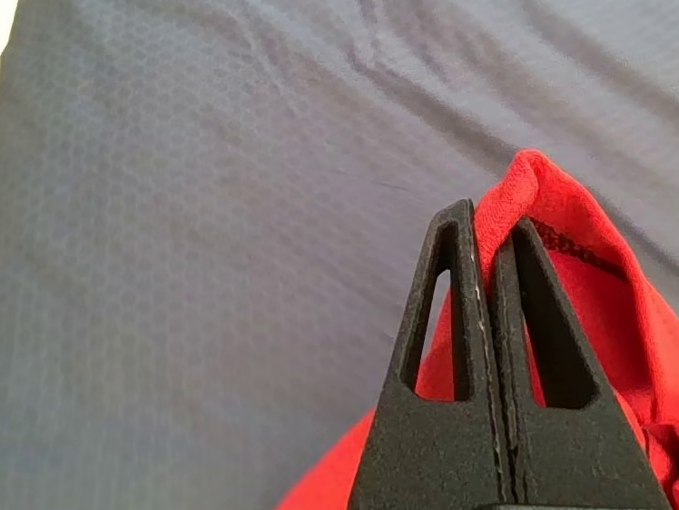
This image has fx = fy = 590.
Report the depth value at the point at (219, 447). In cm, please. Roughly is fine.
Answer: 22 cm.
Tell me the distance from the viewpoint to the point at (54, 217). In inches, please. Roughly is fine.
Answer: 10 in.
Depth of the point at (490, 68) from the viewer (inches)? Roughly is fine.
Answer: 11 in.
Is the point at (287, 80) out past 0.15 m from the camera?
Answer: Yes.
